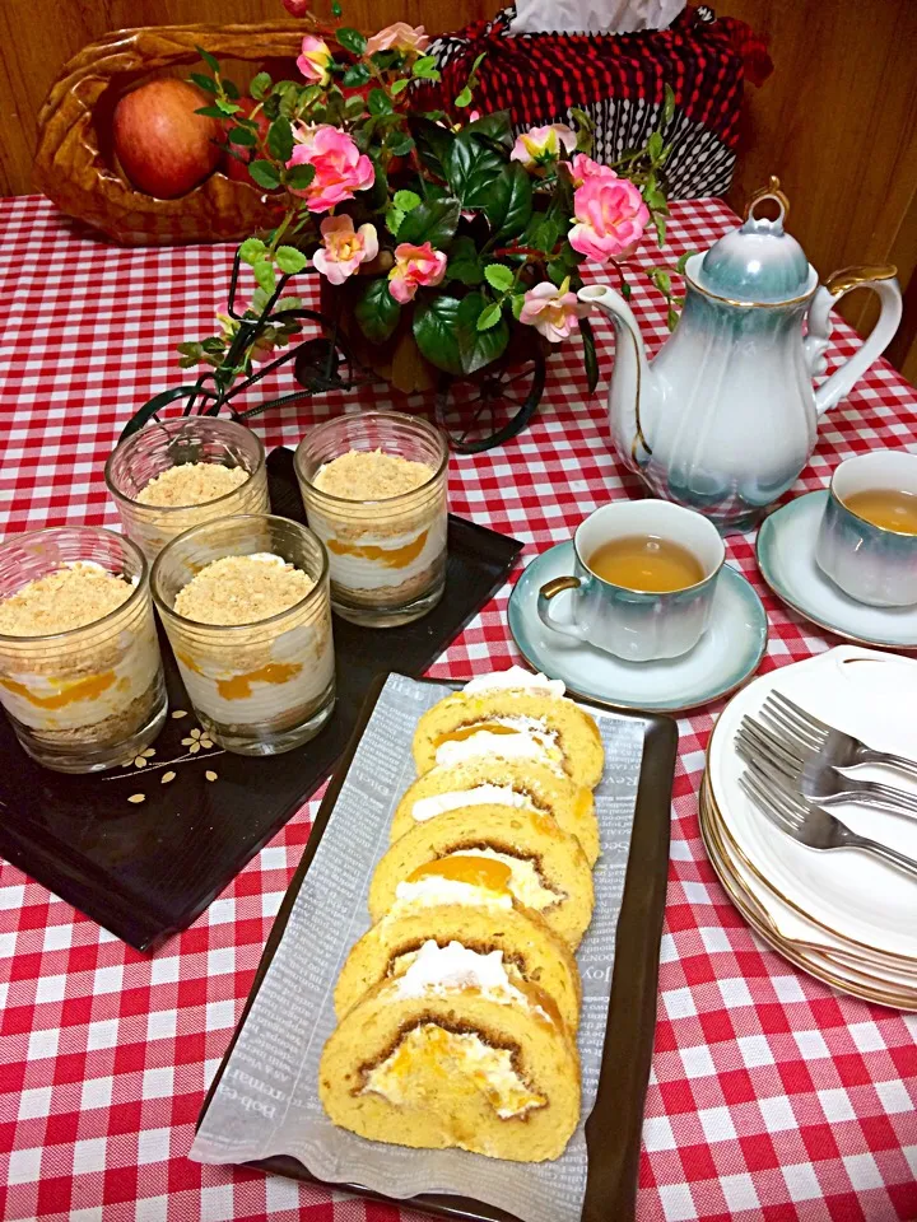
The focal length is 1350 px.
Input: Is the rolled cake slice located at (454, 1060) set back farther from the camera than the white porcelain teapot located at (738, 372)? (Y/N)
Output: N
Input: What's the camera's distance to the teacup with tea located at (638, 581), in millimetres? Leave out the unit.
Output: 687
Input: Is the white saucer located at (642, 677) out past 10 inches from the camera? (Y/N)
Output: Y
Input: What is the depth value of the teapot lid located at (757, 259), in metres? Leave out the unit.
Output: 0.682
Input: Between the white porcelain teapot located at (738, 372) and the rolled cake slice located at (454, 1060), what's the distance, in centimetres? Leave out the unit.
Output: 38.7
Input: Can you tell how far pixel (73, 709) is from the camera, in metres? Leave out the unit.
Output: 0.620
